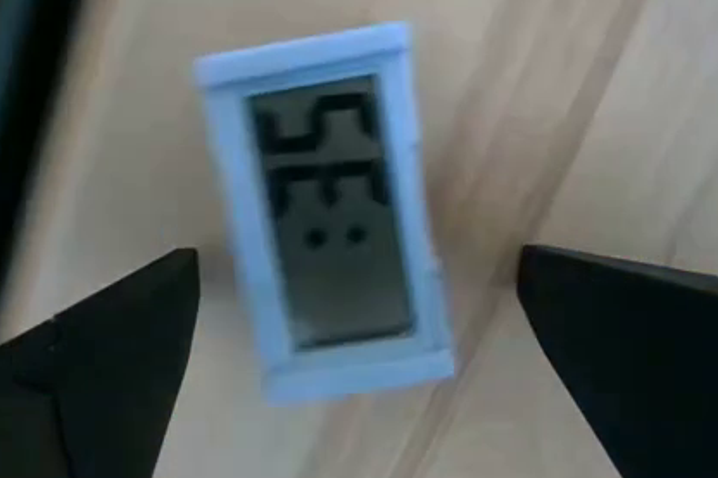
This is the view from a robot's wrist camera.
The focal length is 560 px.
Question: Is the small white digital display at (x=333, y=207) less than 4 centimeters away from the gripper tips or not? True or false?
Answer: true

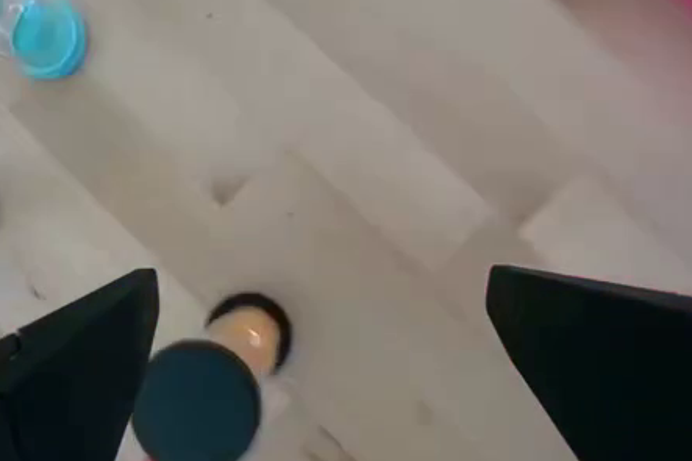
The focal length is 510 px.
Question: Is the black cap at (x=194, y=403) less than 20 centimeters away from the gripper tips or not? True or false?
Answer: true

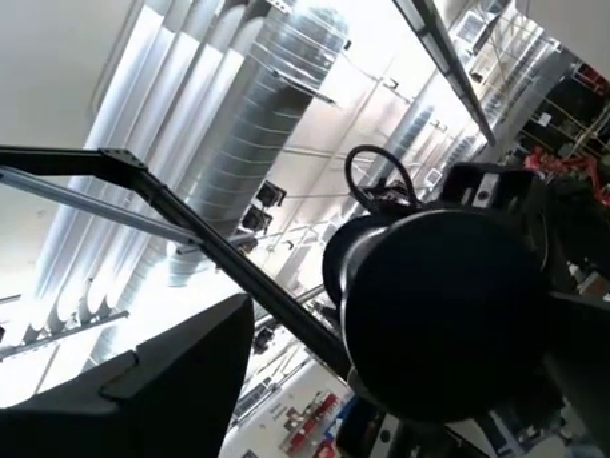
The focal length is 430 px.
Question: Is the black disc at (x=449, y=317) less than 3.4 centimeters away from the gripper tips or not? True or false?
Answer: true

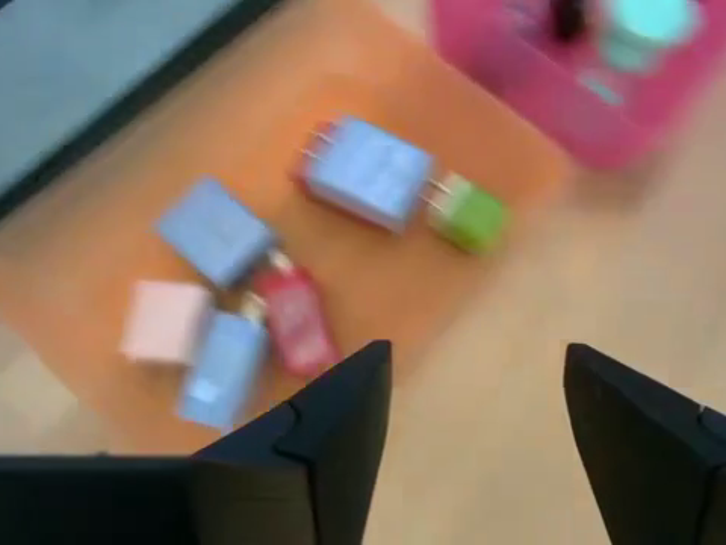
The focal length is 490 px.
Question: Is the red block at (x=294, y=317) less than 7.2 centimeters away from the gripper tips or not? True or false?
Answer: false

